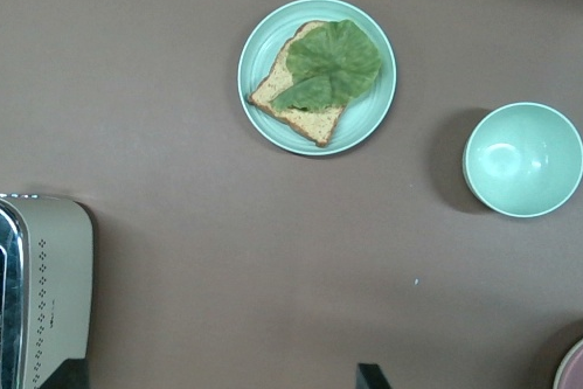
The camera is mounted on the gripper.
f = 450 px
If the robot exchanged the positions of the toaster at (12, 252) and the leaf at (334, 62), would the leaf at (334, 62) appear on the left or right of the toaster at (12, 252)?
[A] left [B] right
A
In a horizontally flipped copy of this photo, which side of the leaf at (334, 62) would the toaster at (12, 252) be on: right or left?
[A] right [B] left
A
